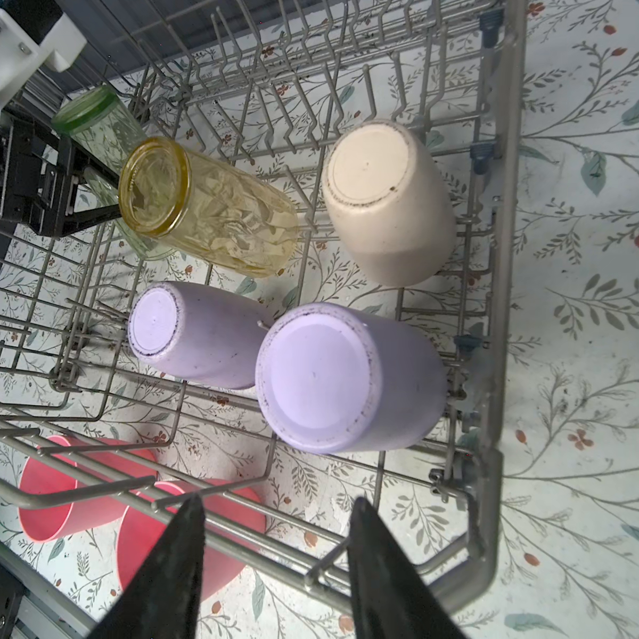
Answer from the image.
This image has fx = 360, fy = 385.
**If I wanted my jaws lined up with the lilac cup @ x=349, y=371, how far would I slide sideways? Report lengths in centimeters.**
3.2 centimeters right

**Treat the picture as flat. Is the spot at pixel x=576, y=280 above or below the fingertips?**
above

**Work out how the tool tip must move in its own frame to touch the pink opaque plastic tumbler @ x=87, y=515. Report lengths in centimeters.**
15.8 centimeters left, 19.5 centimeters down, 13.9 centimeters forward

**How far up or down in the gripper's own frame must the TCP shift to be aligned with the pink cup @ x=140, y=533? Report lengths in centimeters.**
17.1 centimeters down

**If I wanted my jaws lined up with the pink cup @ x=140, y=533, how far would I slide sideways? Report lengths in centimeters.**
9.9 centimeters left

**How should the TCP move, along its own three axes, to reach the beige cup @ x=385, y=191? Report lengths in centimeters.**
5.9 centimeters right, 5.6 centimeters up, 13.1 centimeters forward

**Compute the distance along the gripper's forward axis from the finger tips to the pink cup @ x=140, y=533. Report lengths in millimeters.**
108 millimeters

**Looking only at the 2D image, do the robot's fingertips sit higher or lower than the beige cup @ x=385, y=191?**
lower

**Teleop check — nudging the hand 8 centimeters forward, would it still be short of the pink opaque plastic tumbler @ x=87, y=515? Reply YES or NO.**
YES

